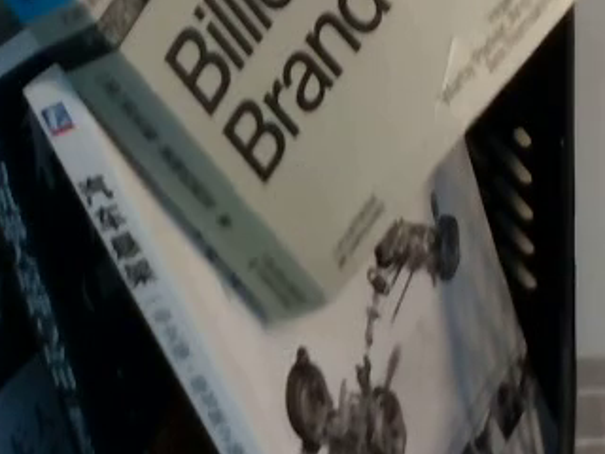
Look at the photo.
Operator: The books seen at (148, 371) vs the spot at (246, 55): is the first one nearer the camera? Write 1 for yes and 0 for no.
Robot: 0
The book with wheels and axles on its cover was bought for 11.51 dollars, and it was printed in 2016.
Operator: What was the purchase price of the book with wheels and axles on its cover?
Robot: 11.51 dollars
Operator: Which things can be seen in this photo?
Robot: Several books, including one with vehicle parts pictured on its cover, and a black slotted object beside them.
Operator: Along the viewing direction, how far away is the spot at (301, 386)? Answer in a sentence.
Robot: Its depth is about 339 millimeters.
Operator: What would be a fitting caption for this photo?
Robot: A few books piled at an angle in a dark container.
Operator: The spot at (224, 309) and the spot at (492, 369): which one is nearer to the camera? Answer in a sentence.
Robot: It looks like the spot at (224, 309) is nearer.
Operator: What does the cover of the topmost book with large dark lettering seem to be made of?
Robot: Paper or card
Operator: Give me the range from the camera to the spot at (157, 116). Answer in a sentence.
Robot: That's 282 millimeters.
